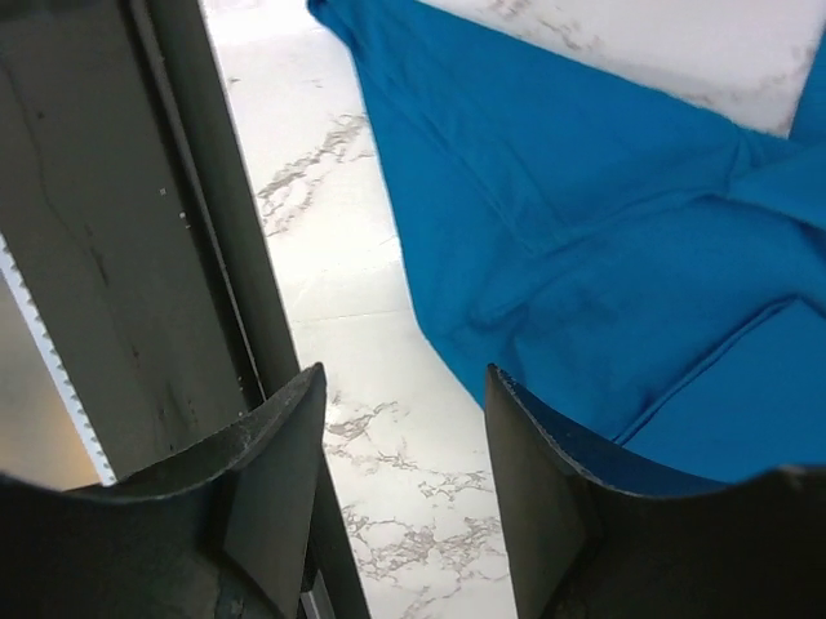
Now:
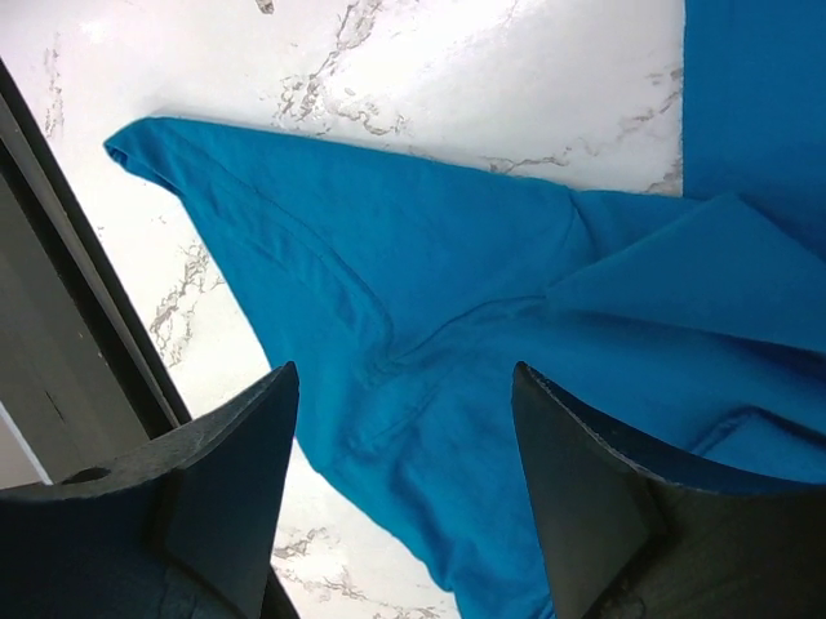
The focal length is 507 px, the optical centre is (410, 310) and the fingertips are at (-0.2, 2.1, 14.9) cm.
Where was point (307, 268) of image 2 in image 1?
[478, 152]
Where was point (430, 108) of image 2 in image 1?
[624, 37]
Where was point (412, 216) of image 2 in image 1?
[590, 121]
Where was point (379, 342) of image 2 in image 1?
[537, 224]
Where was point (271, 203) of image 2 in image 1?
[460, 87]
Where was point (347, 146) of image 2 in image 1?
[546, 51]
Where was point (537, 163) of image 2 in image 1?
[694, 98]
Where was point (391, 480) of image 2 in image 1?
[503, 347]
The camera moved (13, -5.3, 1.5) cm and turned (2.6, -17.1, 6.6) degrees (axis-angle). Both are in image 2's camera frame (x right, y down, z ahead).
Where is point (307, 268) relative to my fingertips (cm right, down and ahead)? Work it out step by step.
Match in image 1: (478, 152)
Lens distortion: small
Corrected for the turn = (478, 152) rotated by (-2.6, 17.1, -6.6) degrees = (621, 149)
Disparity in x = 621 − 307 = 314 px
Pixels from centre = 621 − 410 = 211 px
Depth = (focal length × move right − pixels from centre × move ahead) ÷ disparity = (507 × 13 − 211 × 1.5) ÷ 314 = (6591 − 316.5) ÷ 314 = 6274.5 ÷ 314 = 20.0 cm
Right of the camera = (x − centre x) × depth ÷ focal length = (307 − 410) × 20.0 ÷ 507 = -4.1 cm
Down from the camera = (y − centre y) × depth ÷ focal length = (268 − 310) × 20.0 ÷ 507 = -1.7 cm
Offset = (right, down, depth) − fingertips = (-4.1, -1.7, 20.0) − (-0.2, 2.1, 14.9) = (-3.9, -3.8, 5.1) cm
Would the fingertips close on that exact spot? no
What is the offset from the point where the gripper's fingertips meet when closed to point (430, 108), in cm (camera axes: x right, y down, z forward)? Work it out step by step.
Match in image 1: (624, 37)
Lens distortion: small
Corrected for the turn = (624, 37) rotated by (-2.6, 17.1, -6.6) degrees = (785, -17)
Disparity in x = 785 − 430 = 355 px
Pixels from centre = 785 − 410 = 375 px
Depth = (focal length × move right − pixels from centre × move ahead) ÷ disparity = (507 × 13 − 375 × 1.5) ÷ 355 = (6591 − 562.5) ÷ 355 = 6028.5 ÷ 355 = 17.0 cm
Right of the camera = (x − centre x) × depth ÷ focal length = (430 − 410) × 17.0 ÷ 507 = 0.7 cm
Down from the camera = (y − centre y) × depth ÷ focal length = (108 − 310) × 17.0 ÷ 507 = -6.8 cm
Offset = (right, down, depth) − fingertips = (0.7, -6.8, 17.0) − (-0.2, 2.1, 14.9) = (0.9, -8.9, 2.1) cm
Would the fingertips close on that exact spot? no
